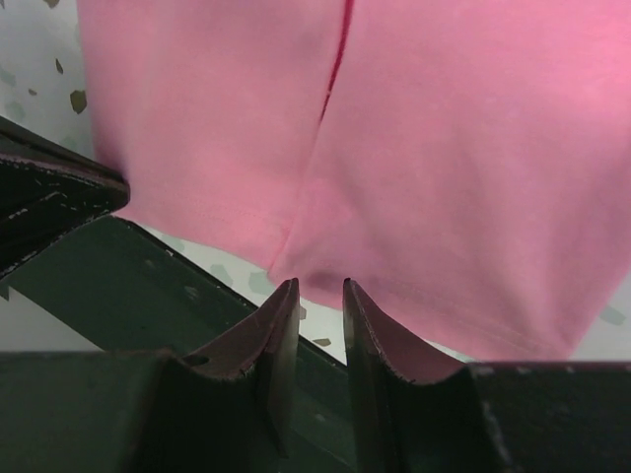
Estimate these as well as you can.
Q: Which sits further from the lens, the pink shirt near (424, 148) or the spot at pixel (406, 283)?
A: spot at pixel (406, 283)
Q: Say which is nearer to the lens: the spot at pixel (27, 163) or the spot at pixel (123, 236).
A: spot at pixel (27, 163)
Q: Distance, the spot at pixel (388, 342) to the pink shirt near (424, 148) (m)? A rough figure will do. Number only.
A: 0.08
Q: Find the distance between the spot at pixel (319, 385) and the camera. Measure in m. A rough figure will do. Number only.
A: 0.21
Q: At what distance from the camera does the spot at pixel (346, 197) appear (m)? A rough figure will do. Number only.
A: 0.15
Q: In this image, is the spot at pixel (388, 342) over 0.14 m away from the camera?
A: No
